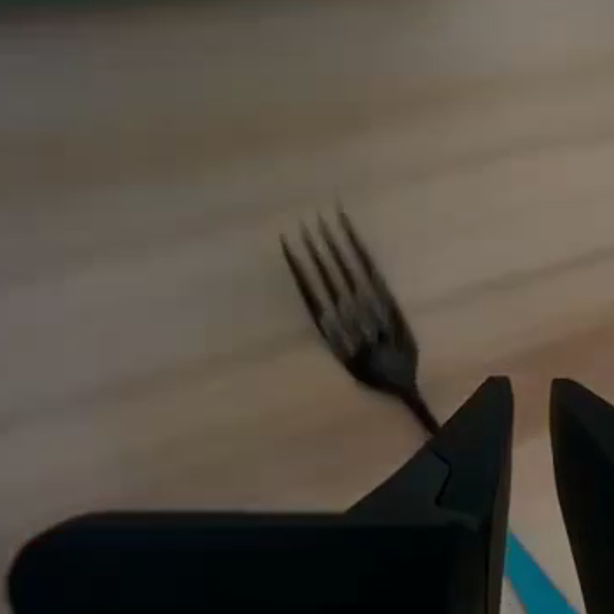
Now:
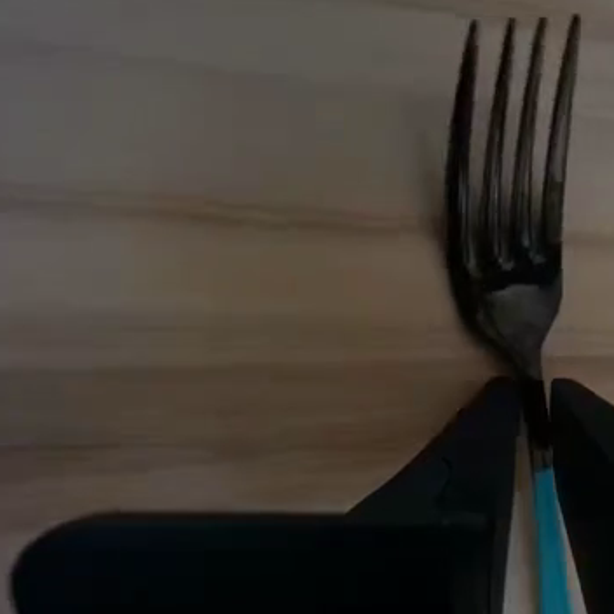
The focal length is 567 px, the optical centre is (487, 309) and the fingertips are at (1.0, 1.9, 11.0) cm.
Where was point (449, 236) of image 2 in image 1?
[324, 336]
